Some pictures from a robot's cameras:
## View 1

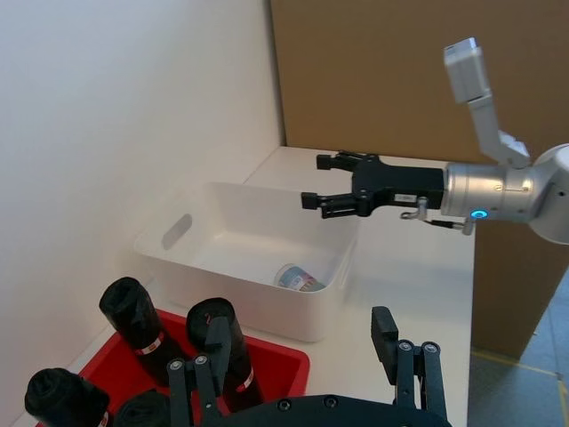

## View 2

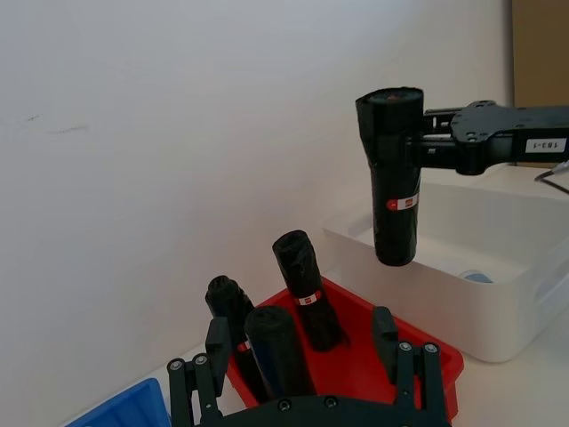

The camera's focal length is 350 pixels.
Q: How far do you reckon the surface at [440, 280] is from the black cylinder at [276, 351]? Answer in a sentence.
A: The distance of the surface at [440, 280] from the black cylinder at [276, 351] is about 18.9 centimetres.
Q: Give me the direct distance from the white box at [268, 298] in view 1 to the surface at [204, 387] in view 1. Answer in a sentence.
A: A string stretched from the white box at [268, 298] in view 1 to the surface at [204, 387] in view 1 would measure 27.7 centimetres.
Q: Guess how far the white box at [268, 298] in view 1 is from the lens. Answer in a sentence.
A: Along the camera's viewing axis, the white box at [268, 298] in view 1 is 42.1 centimetres out.
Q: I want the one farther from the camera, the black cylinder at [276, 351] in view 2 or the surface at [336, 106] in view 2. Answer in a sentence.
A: Of the black cylinder at [276, 351] in view 2 and the surface at [336, 106] in view 2, the one sitting further away is the surface at [336, 106] in view 2.
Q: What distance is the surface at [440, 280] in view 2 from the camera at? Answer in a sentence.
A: The surface at [440, 280] in view 2 has a depth from the camera of 35.7 centimetres.
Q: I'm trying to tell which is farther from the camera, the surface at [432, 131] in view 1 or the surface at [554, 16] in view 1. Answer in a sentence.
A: Seen from the camera, of the surface at [432, 131] in view 1 and the surface at [554, 16] in view 1 the further one is the surface at [432, 131] in view 1.
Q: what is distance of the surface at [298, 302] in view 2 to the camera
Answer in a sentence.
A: The distance from the camera to the surface at [298, 302] in view 2 is 42.0 centimetres.
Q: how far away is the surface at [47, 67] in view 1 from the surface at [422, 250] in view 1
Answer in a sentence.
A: As the crow flies, the surface at [422, 250] in view 1 to the surface at [47, 67] in view 1 is 58.5 centimetres.
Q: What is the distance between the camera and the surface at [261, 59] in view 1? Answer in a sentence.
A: The camera is separated from the surface at [261, 59] in view 1 by 82.6 centimetres.
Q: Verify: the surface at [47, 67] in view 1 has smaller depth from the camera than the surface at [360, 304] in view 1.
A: Yes
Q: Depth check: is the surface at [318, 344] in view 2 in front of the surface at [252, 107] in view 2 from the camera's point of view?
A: Yes
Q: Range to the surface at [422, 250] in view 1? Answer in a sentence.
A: The surface at [422, 250] in view 1 appears at a camera distance of 58.7 centimetres.
